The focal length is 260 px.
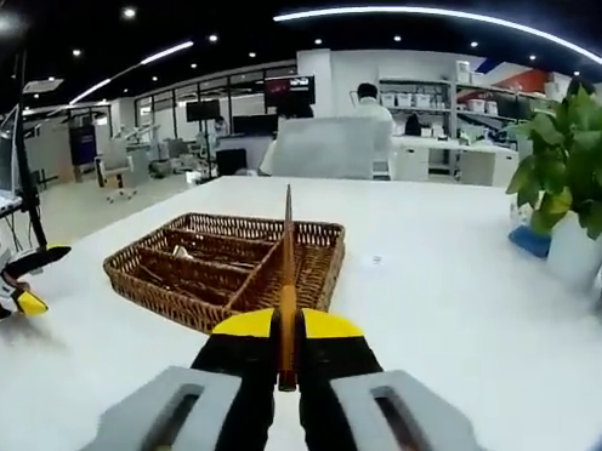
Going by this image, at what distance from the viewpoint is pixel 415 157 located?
2.416 meters

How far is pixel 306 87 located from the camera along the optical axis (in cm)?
257.9

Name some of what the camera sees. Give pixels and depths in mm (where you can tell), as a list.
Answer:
- thin golden utensil [288,264]
- potted green plant [586,173]
- tray [162,291]: 277 mm

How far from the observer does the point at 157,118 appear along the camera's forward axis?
457.0 cm

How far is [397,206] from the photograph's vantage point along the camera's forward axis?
2.328ft

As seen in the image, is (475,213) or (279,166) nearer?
(475,213)

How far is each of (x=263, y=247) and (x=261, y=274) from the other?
0.244 feet

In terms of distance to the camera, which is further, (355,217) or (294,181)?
(294,181)

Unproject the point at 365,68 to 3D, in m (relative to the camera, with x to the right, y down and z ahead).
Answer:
(1.201, -2.716, 3.789)

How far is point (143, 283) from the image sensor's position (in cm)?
28.6

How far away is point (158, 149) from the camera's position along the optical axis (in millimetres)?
4545

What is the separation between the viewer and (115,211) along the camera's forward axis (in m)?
2.751

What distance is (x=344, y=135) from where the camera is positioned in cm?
102.0

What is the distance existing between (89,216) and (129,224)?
3.009 m

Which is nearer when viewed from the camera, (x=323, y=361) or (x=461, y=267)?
(x=323, y=361)

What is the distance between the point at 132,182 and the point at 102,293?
14.654ft

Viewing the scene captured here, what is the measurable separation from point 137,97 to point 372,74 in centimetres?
498.2

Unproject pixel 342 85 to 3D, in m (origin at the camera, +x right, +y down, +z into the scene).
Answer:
(0.783, -2.451, 4.004)
